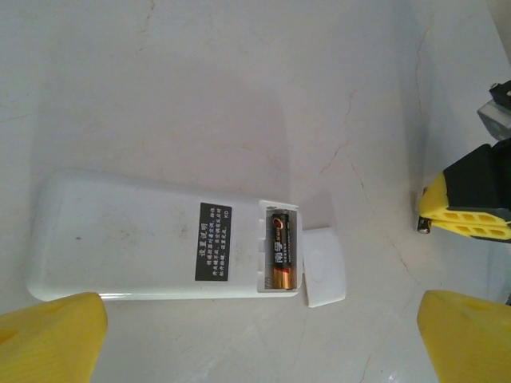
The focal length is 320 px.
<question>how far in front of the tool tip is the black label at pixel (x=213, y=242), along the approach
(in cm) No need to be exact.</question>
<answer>6 cm</answer>
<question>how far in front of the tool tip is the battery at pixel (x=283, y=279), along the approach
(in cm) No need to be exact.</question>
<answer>7 cm</answer>
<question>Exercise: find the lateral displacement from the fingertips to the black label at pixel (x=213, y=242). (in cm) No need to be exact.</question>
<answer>Left: 2 cm</answer>
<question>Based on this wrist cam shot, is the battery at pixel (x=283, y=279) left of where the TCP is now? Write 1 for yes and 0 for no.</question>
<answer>0</answer>
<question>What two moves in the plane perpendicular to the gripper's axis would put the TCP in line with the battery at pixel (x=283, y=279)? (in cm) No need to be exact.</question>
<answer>Right: 1 cm and down: 5 cm</answer>
